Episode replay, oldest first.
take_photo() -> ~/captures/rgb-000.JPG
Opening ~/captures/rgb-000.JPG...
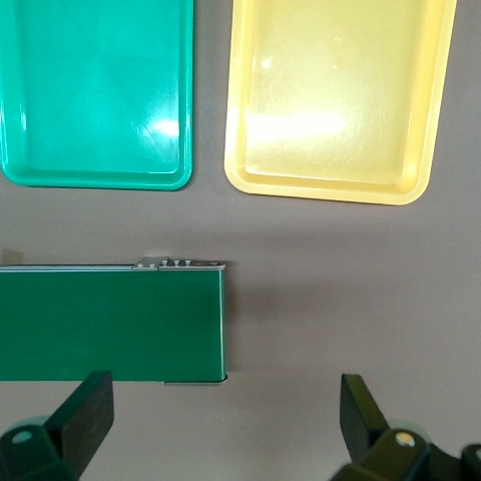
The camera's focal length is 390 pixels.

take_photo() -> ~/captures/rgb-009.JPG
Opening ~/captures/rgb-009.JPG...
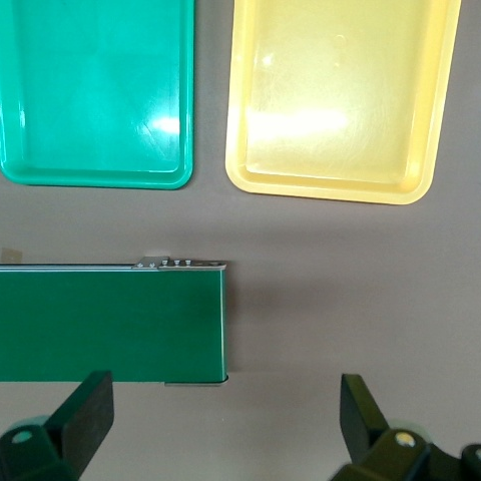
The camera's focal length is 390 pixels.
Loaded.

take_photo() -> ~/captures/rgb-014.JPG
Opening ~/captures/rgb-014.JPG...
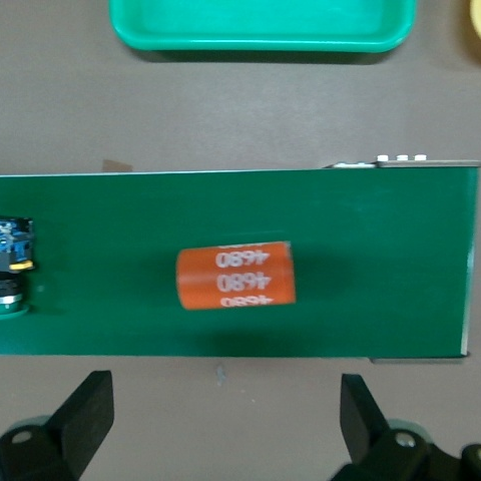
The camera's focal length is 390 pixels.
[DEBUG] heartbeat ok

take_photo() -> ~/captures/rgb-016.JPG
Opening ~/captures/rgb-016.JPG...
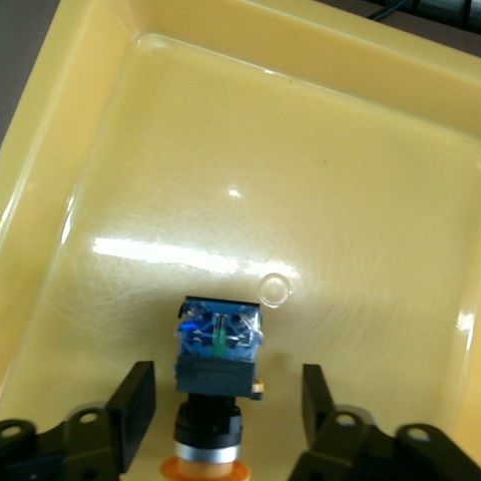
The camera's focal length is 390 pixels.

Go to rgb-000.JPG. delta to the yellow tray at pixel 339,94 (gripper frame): Right 12.3 cm, up 21.2 cm, forward 36.9 cm
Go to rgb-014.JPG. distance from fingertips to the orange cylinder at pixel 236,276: 10.8 cm
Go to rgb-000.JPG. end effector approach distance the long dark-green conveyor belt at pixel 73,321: 32.1 cm
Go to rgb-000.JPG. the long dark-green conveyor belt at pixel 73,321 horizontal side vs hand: Left
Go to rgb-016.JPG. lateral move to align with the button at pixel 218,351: Left 0.5 cm
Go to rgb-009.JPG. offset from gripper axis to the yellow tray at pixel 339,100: Right 12.2 cm, up 20.3 cm
